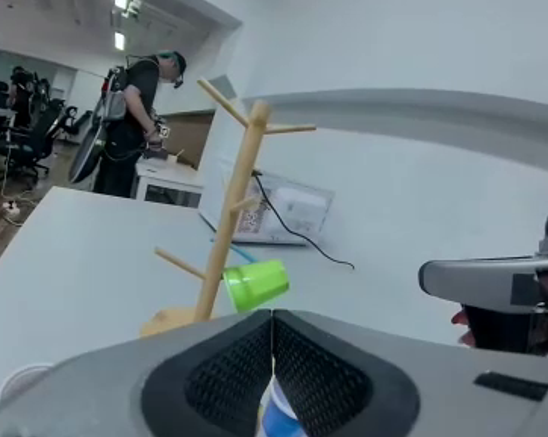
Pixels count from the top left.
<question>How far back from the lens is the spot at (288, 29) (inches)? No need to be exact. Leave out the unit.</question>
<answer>53</answer>
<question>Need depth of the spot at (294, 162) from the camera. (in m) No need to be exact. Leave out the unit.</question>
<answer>1.37</answer>
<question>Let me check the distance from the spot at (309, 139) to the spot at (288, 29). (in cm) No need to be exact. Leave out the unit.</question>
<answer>91</answer>
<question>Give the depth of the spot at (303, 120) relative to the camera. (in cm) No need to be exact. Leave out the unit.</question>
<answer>135</answer>
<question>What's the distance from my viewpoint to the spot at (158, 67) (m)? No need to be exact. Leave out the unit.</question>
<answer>1.33</answer>
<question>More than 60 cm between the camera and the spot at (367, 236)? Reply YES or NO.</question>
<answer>YES</answer>
